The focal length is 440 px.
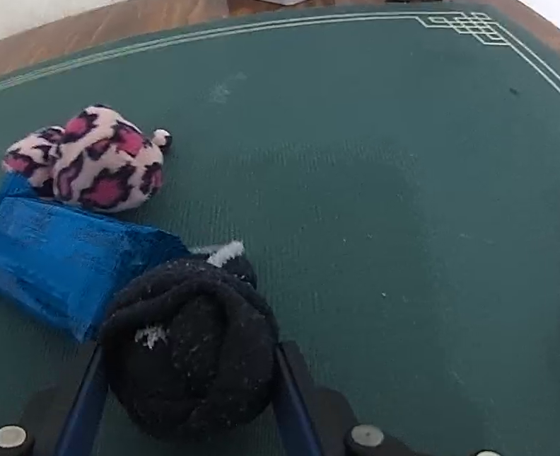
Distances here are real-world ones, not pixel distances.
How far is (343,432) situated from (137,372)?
55mm

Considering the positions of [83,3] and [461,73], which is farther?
[83,3]

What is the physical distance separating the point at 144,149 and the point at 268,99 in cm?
10.9

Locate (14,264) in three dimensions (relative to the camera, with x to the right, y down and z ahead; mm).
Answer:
(-107, 15, 152)

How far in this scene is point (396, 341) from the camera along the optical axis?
0.148 meters

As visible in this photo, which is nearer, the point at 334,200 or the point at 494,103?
the point at 334,200

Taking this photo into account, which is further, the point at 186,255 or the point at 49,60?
the point at 49,60

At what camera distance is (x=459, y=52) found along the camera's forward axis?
0.991ft

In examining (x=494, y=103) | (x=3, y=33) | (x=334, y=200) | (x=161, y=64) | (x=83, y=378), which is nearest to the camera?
(x=83, y=378)

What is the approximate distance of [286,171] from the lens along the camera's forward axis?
0.214 metres

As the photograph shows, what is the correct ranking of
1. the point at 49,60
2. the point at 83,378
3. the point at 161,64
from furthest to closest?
the point at 49,60, the point at 161,64, the point at 83,378

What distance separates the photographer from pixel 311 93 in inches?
10.45

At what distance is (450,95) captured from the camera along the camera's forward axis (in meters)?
0.256

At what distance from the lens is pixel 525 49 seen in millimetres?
306

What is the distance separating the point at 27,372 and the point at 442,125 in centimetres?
24.3

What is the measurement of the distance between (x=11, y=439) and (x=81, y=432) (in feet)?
0.058

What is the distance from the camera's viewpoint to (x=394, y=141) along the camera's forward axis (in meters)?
0.226

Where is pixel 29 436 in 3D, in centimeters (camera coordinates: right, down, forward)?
(-4.6, 4.1, 6.6)

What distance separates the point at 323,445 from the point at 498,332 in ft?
0.325

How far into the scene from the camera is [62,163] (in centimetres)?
16.6

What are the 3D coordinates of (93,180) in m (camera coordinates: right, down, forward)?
(-0.077, -0.021, 0.168)

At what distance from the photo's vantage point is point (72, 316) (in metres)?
0.136

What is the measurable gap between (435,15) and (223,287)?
0.370m
